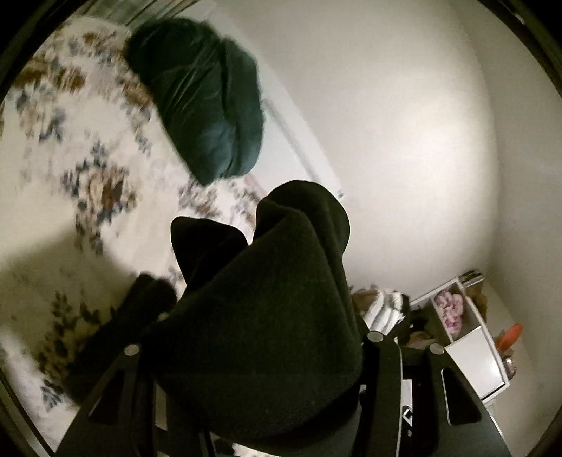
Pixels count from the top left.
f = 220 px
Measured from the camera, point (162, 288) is 277 millimetres away.
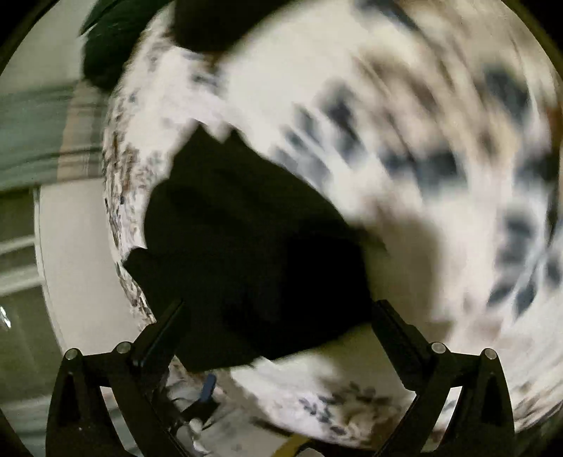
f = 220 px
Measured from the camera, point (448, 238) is 96 millimetres away.
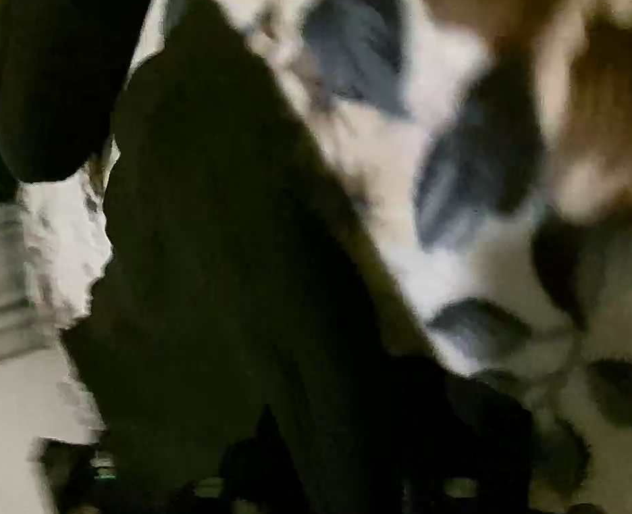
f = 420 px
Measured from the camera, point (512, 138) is 86 millimetres away.
